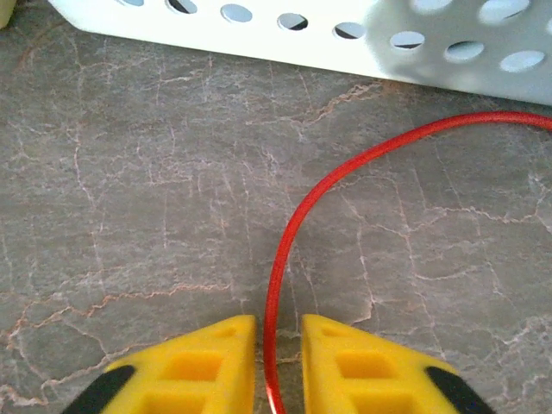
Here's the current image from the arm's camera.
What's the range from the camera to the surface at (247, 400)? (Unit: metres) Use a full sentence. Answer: Along the camera's viewing axis, the surface at (247, 400) is 0.072 m out.
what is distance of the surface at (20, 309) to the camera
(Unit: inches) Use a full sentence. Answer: The distance from the camera to the surface at (20, 309) is 3.8 in.
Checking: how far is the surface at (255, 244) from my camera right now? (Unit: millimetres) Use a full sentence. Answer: From the viewpoint of this photo, the surface at (255, 244) is 100 mm away.
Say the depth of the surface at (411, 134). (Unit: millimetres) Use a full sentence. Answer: The depth of the surface at (411, 134) is 103 mm.
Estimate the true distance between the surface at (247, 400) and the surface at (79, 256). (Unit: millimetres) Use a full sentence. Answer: As the crow flies, the surface at (247, 400) to the surface at (79, 256) is 65 mm.
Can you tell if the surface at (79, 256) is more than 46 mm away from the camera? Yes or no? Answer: yes
